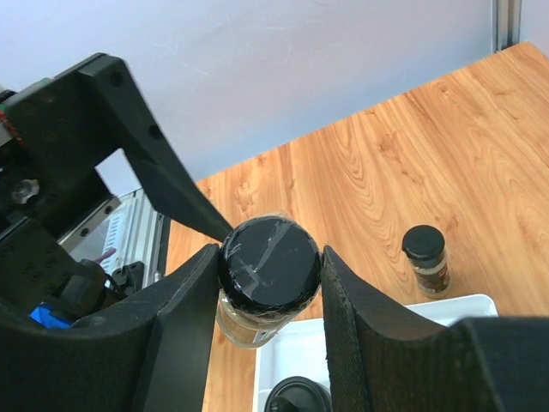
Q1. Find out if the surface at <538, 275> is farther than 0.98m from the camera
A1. no

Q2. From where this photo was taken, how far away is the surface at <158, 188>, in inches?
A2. Maybe 8.7in.

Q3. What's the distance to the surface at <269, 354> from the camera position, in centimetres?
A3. It's roughly 47.2cm from the lens.

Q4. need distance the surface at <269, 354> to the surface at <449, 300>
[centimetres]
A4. I get 22.8cm.

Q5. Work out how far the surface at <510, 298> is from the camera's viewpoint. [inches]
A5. I'd say 15.6in.

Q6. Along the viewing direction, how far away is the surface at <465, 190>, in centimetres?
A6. About 49.3cm.

